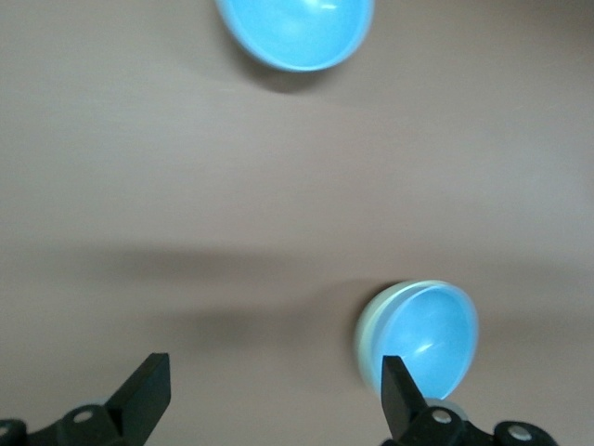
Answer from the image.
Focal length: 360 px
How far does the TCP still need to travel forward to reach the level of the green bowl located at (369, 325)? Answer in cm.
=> approx. 21.6 cm
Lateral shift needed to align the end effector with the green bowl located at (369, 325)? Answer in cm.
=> 8.5 cm right
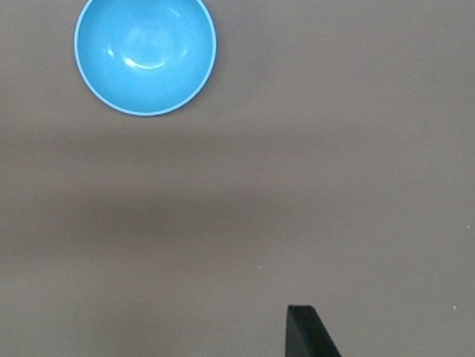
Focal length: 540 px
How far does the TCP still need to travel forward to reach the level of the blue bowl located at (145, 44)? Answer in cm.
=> approx. 39.1 cm
